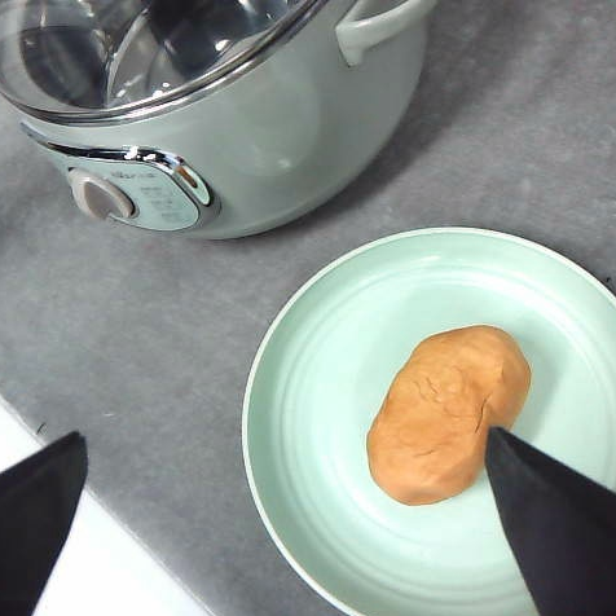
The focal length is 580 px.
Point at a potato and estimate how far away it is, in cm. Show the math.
Location: (448, 416)
Endpoints: (389, 495), (502, 330)
Apparent size = √((502 − 389)² + (495 − 330)²) = 200 px
Real size ≈ 8.9 cm
Depth = focal length × real size ÷ apparent size = 580 × 8.9 ÷ 200 = 25.8 cm
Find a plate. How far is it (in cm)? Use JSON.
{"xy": [302, 387], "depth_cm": 33.0}
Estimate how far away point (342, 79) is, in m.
0.288
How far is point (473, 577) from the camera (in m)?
0.270
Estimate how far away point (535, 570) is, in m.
0.104
